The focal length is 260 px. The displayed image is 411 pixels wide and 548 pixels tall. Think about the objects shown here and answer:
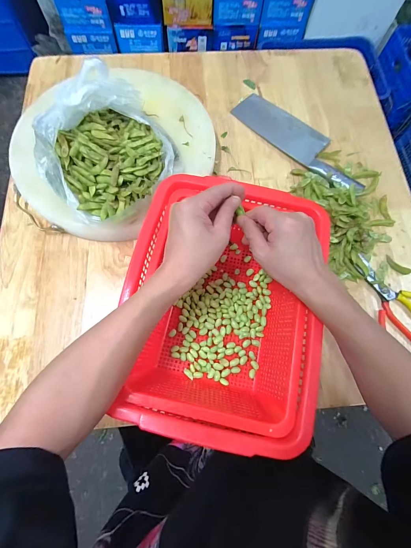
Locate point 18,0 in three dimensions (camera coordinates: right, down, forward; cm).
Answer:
(-97.0, -142.0, 133.5)

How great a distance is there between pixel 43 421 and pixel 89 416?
0.040 metres

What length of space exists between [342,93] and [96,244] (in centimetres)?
63.9

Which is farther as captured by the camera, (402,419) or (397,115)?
(397,115)

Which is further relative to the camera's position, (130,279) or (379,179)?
(379,179)

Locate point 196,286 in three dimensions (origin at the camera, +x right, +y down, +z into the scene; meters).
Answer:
(-0.015, 0.020, 0.421)

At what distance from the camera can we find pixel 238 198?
1.103 ft

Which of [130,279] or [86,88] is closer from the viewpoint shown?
[130,279]

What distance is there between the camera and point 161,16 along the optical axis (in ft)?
4.049

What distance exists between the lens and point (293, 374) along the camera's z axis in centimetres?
32.5

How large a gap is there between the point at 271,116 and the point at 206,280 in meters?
0.396

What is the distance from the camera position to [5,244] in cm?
45.4

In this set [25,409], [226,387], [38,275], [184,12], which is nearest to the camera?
[25,409]

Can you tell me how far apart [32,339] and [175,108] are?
1.610 ft

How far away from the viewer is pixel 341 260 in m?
0.456

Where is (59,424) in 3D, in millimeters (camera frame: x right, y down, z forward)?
(-133, 136, 234)

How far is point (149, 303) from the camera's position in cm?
28.1

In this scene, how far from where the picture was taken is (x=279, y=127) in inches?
21.47

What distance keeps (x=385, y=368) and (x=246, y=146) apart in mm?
461

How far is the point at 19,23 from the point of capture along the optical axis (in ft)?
4.581

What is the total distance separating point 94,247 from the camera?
458 millimetres

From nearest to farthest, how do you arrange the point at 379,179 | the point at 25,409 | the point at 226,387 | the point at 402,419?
1. the point at 25,409
2. the point at 402,419
3. the point at 226,387
4. the point at 379,179

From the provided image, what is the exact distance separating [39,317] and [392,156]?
74.5 centimetres
